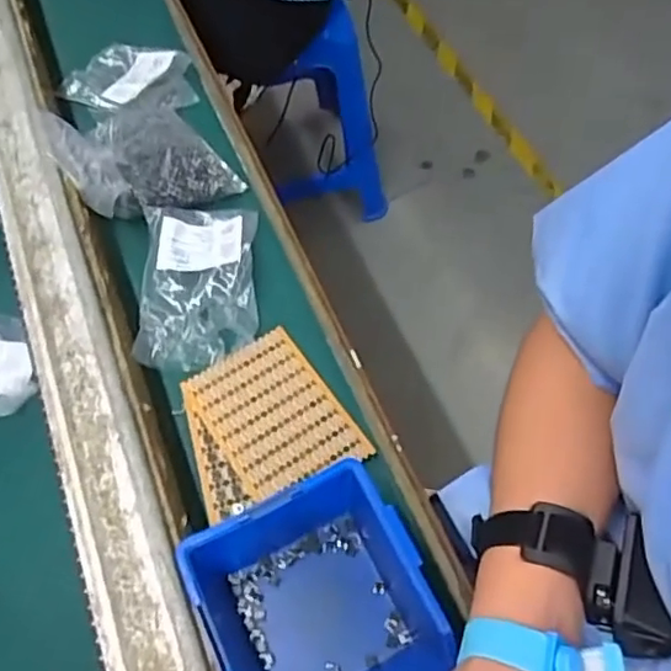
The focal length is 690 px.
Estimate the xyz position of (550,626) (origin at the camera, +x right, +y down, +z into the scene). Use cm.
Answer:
(10.5, 14.1, 33.7)

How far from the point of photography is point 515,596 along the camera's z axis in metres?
0.347

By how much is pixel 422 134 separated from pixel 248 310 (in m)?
1.057

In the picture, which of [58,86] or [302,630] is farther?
[58,86]

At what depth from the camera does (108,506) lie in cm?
41.7

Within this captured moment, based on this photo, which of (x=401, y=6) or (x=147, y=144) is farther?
(x=401, y=6)

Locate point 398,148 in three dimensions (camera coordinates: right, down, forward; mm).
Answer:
(137, -408, 1504)

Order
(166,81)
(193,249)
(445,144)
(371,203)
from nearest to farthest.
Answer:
1. (193,249)
2. (166,81)
3. (371,203)
4. (445,144)

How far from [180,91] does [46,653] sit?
1.615 feet

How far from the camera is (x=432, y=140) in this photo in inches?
58.77

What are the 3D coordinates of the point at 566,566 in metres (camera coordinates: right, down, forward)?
(0.118, 0.117, 0.351)

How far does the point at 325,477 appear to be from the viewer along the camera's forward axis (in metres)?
0.423

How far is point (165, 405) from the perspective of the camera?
511 mm

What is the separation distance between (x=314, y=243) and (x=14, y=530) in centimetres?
88.8

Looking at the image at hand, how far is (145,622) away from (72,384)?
6.29 inches

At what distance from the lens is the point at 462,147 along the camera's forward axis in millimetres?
1502

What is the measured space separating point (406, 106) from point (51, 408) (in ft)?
3.877

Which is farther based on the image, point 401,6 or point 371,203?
point 401,6

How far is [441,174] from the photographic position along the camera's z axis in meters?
1.546

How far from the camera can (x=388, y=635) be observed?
0.431 meters

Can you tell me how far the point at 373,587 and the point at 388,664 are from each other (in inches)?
1.77

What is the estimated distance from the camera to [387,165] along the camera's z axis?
1.526 m

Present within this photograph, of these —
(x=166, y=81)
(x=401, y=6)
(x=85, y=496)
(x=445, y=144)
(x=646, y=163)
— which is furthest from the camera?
(x=401, y=6)
